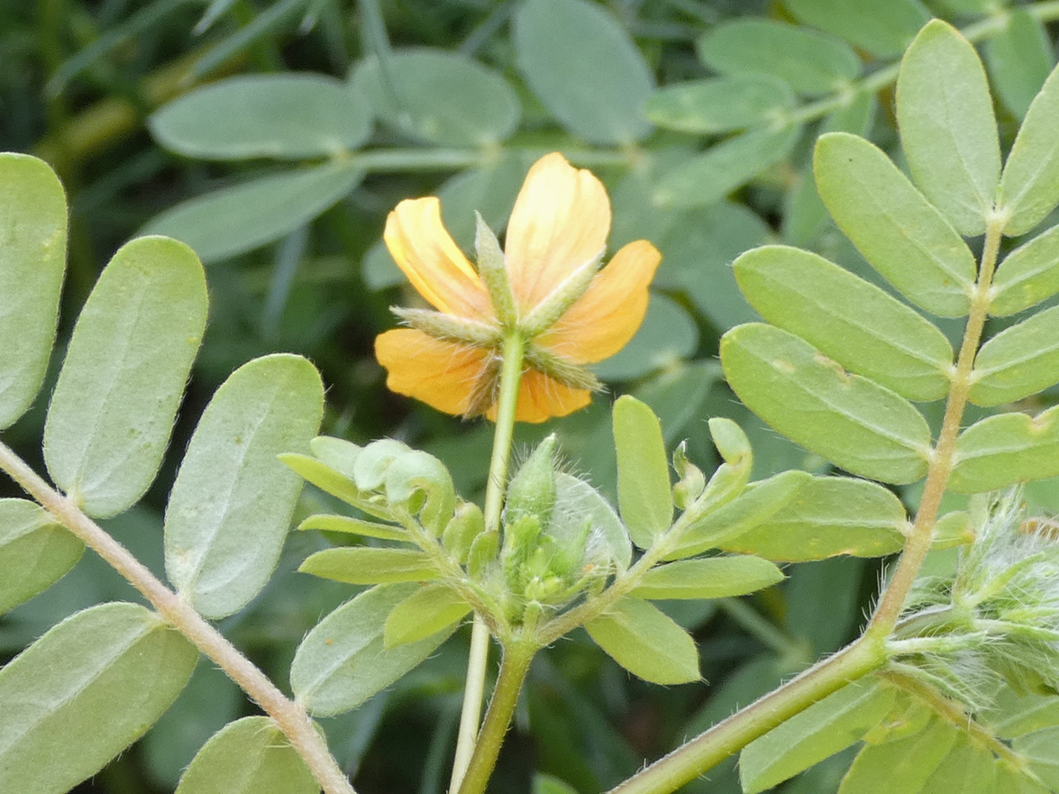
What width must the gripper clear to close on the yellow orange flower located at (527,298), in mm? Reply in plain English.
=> Close to 14 millimetres.
